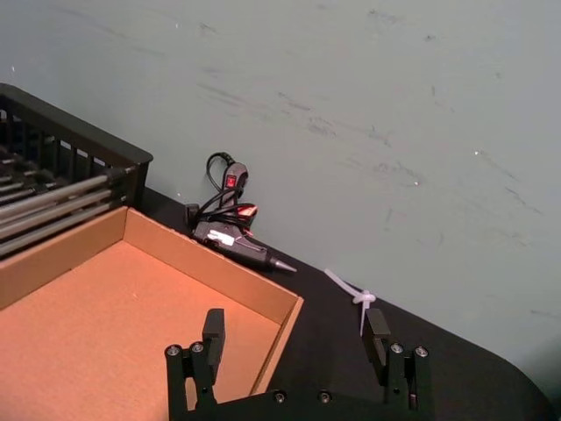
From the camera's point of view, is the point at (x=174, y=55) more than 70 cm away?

No.

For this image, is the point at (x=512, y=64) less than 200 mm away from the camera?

No.

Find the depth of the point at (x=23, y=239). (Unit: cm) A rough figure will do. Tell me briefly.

The range from the camera to the point at (x=23, y=239) is 25 cm.

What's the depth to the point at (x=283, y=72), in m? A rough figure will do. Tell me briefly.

The distance from the camera to the point at (x=283, y=72) is 0.37 m.

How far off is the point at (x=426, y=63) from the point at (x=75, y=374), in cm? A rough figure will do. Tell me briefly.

The real-world distance between the point at (x=75, y=374) and the point at (x=426, y=63) is approximately 38 cm.

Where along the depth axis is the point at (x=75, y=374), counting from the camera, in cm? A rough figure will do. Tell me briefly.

The point at (x=75, y=374) lies at roughly 23 cm from the camera.

